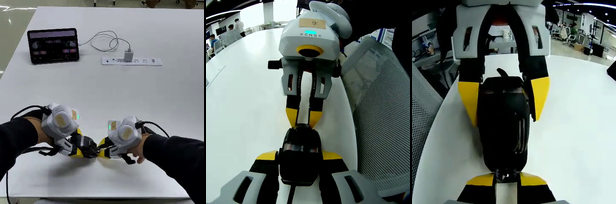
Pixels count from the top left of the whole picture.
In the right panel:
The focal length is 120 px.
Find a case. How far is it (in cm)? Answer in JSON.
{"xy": [504, 121], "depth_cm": 9.1}
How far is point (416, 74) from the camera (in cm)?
17.9
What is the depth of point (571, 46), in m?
3.50
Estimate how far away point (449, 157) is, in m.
0.14
